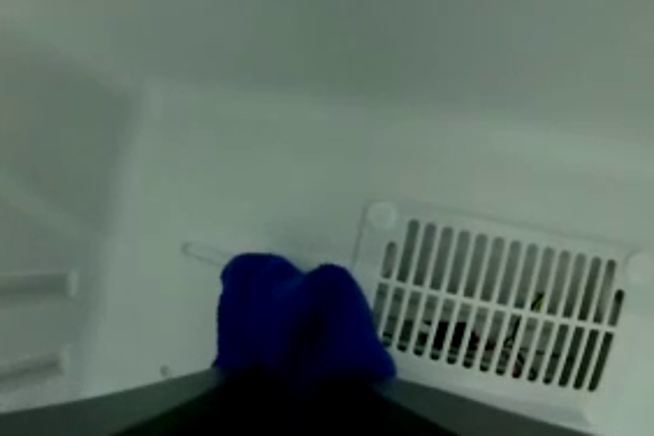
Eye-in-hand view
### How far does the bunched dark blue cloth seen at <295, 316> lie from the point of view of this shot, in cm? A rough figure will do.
10

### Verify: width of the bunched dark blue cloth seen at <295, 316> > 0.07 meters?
No

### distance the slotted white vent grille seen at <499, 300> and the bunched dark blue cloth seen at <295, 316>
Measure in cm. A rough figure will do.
7

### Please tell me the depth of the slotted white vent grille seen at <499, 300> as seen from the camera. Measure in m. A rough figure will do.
0.11

